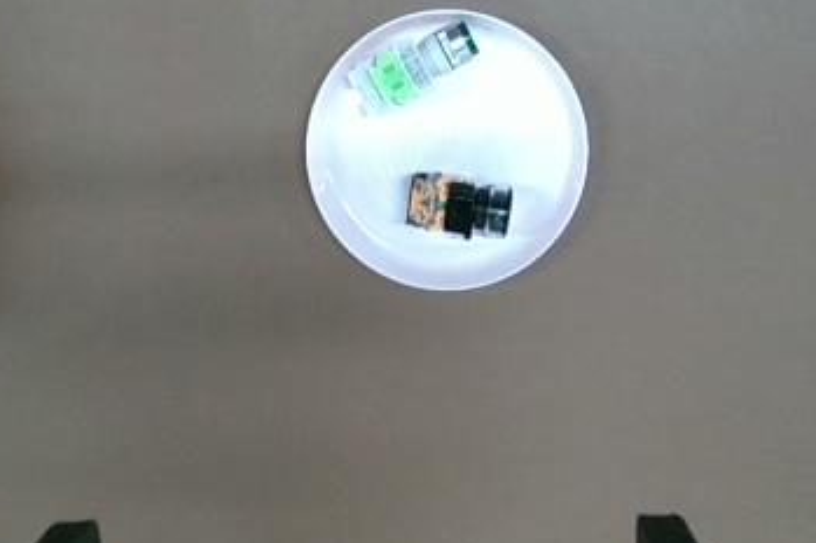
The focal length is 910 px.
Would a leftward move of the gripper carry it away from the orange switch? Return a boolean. true
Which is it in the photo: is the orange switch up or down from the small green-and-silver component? down
